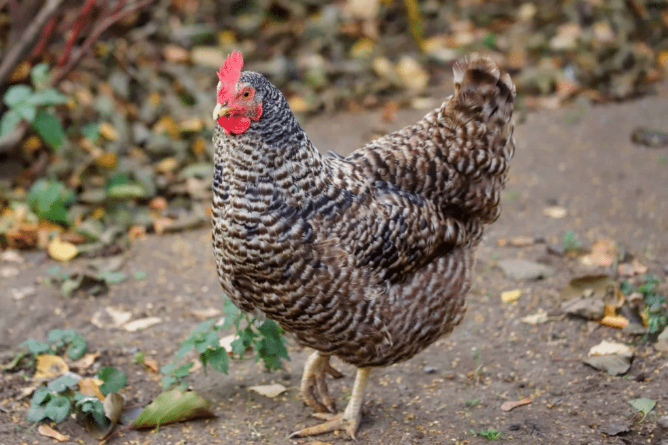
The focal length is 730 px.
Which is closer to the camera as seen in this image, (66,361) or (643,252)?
(66,361)

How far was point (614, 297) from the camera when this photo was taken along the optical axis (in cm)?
391

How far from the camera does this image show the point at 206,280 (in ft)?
14.8

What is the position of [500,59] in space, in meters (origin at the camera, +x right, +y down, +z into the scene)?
(1.58, -1.55, 6.96)

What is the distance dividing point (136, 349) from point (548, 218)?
9.27ft

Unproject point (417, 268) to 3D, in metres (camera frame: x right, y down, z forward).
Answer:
(0.36, 0.20, 3.15)

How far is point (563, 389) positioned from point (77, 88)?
178 inches

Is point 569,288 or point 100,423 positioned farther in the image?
point 569,288

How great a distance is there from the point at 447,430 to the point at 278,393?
82cm

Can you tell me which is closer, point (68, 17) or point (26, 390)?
point (26, 390)

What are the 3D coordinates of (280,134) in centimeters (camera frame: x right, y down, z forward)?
(-20, -34, 279)

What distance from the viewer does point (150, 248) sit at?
15.9 feet

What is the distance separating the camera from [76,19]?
208 inches

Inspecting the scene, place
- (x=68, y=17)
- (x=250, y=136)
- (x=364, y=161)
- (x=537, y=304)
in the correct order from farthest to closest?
(x=68, y=17) > (x=537, y=304) > (x=364, y=161) > (x=250, y=136)

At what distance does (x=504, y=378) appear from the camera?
11.6ft

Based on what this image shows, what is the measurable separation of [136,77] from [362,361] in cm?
413

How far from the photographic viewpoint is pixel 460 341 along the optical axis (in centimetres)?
385

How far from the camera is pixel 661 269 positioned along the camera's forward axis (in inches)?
164

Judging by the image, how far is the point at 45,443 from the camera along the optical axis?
3021 mm

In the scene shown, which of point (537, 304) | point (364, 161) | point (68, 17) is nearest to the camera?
point (364, 161)

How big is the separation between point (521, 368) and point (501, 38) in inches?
181

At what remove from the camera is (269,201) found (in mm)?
2791

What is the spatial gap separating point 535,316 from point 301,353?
1275mm
